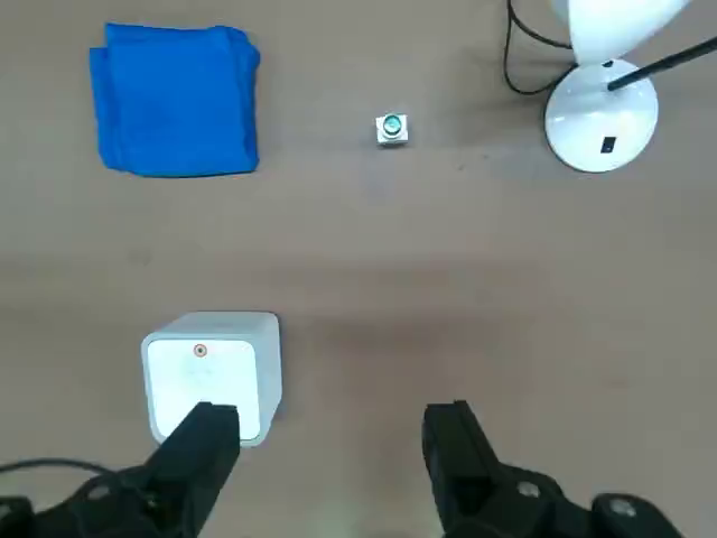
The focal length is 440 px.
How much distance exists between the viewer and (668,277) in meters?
0.595

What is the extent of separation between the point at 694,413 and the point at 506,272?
35.5cm

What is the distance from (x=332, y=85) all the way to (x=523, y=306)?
1.310 feet

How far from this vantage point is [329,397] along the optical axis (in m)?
0.651

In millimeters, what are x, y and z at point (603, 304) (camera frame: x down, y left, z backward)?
(43, -340, -607)

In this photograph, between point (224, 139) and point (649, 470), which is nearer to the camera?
point (224, 139)

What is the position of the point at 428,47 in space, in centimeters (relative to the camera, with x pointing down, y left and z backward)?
(-28.9, -8.5, -55.1)

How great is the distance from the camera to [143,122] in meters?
0.551

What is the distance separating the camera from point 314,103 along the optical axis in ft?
1.871

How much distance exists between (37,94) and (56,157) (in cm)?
8.3

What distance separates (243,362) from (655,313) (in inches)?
22.24

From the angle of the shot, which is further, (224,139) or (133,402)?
(133,402)

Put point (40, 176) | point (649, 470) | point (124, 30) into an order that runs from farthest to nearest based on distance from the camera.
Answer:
point (649, 470) > point (40, 176) > point (124, 30)

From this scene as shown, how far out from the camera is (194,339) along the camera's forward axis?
0.513m

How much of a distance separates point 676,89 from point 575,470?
1.816 feet

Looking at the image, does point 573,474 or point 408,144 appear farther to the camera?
point 573,474

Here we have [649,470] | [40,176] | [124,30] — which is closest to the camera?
[124,30]

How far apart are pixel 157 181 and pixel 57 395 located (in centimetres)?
37.7

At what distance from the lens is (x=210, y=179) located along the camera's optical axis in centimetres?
59.5

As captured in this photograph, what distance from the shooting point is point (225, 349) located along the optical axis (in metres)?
0.512

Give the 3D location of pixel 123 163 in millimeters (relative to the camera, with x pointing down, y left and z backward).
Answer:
(-146, 315, -569)

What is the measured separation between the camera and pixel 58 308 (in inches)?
25.21

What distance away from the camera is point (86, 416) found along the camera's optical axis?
2.210 feet
